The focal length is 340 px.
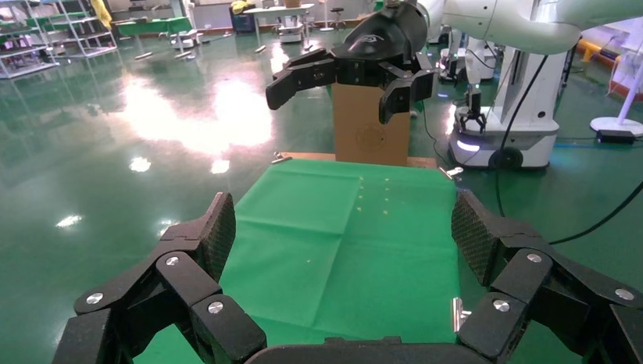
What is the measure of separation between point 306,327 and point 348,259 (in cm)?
20.6

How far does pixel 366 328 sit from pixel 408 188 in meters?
0.526

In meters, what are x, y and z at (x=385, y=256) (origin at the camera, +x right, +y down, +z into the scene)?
(0.152, 0.178, 0.807)

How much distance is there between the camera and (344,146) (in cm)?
222.0

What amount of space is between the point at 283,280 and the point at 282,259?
0.218ft

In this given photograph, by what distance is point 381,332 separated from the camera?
2.076ft

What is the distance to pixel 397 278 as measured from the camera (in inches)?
29.45

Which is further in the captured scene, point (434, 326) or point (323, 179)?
point (323, 179)

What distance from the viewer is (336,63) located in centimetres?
36.3

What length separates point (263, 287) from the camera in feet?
2.390

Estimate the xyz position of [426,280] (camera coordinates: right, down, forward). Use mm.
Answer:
(231, 217, 743)

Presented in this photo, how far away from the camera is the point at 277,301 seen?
698 mm

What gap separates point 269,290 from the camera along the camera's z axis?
0.720 meters

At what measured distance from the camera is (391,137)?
6.988 ft

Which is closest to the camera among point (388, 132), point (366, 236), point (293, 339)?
point (293, 339)

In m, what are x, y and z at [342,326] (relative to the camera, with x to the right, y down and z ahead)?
(0.040, 0.275, 0.644)

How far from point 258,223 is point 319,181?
26.7 cm

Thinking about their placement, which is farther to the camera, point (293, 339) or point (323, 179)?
point (323, 179)

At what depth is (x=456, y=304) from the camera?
68.4 cm

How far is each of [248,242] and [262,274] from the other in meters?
0.118

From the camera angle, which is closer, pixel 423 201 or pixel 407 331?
pixel 407 331

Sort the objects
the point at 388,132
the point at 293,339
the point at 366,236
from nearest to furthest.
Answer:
the point at 293,339
the point at 366,236
the point at 388,132

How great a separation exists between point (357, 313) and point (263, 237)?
1.040 feet
